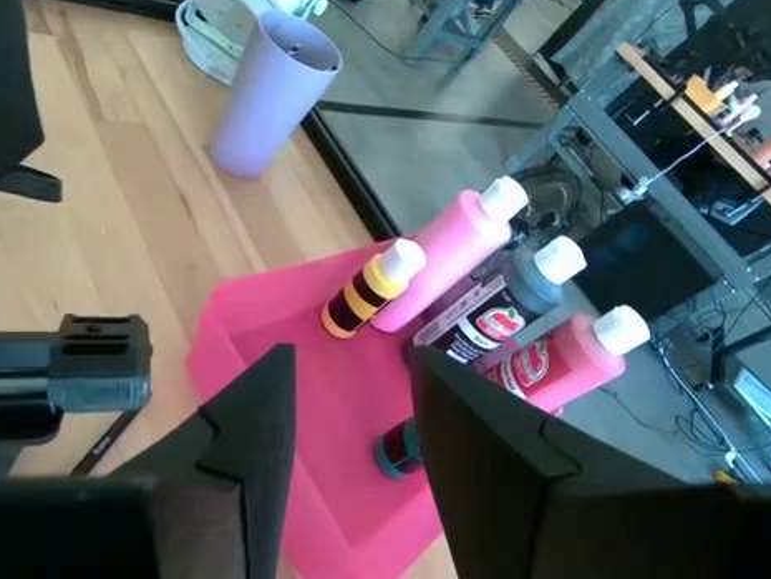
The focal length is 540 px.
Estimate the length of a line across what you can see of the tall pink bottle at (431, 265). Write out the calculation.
Physical size ≈ 16.3 cm
Endpoints: (371, 321), (519, 185)
Size in pixels = √((519 - 371)² + (321 - 185)²) = 201 px
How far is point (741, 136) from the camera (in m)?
2.382
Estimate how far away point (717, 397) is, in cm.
260.6
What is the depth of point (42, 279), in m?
0.341
